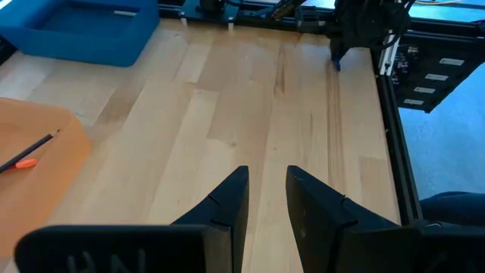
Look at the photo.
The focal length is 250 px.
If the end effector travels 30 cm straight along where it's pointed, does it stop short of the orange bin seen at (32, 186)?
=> no
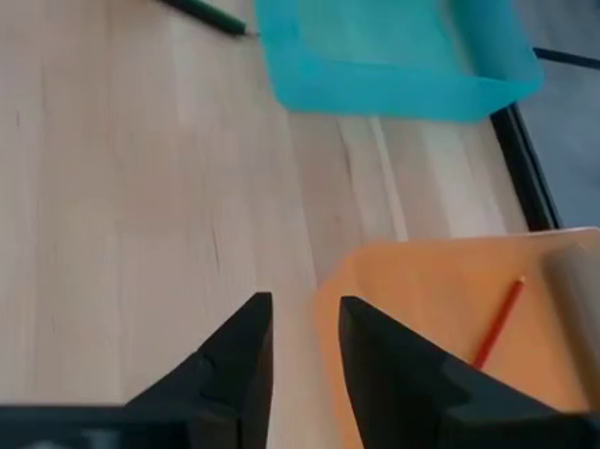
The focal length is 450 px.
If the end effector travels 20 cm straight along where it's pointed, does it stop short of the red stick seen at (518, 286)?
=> yes
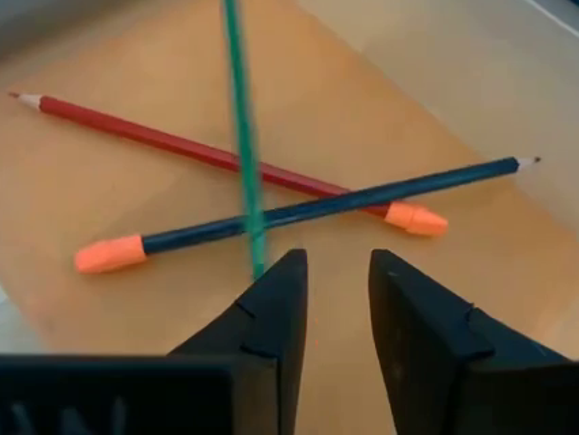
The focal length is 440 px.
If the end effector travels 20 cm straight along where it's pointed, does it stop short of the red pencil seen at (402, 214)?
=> no
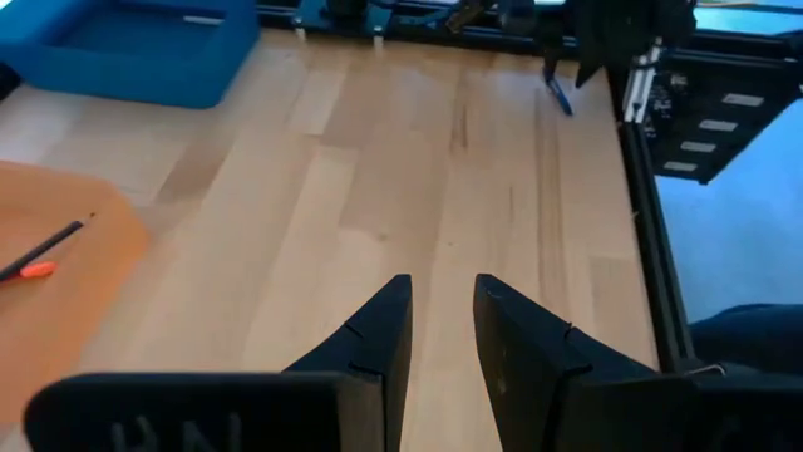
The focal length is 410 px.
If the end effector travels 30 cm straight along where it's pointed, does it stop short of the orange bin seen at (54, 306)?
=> no
